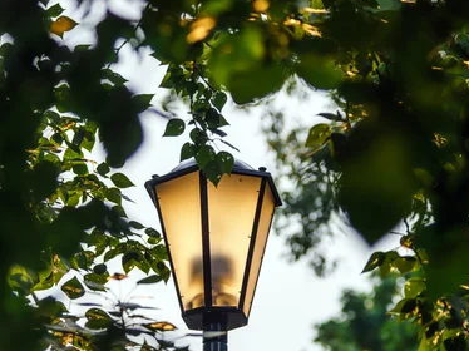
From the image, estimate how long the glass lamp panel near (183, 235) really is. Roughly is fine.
0.4 metres

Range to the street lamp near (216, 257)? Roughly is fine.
4.0 metres

